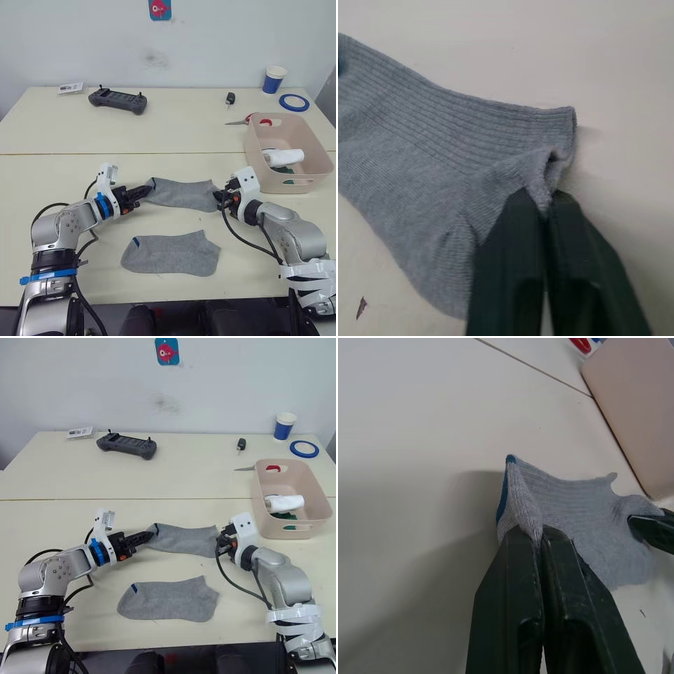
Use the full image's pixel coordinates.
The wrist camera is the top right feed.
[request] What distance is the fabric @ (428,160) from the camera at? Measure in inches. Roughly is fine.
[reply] approx. 5 inches
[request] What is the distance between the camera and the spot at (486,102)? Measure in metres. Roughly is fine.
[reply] approx. 0.13 metres
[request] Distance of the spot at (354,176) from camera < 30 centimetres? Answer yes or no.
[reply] yes
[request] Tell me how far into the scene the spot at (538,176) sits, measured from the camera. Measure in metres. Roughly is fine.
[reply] approx. 0.09 metres
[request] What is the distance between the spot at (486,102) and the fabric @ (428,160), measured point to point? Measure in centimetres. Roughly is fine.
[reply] approx. 4 centimetres
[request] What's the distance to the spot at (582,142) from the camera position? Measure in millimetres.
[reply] approx. 113 millimetres
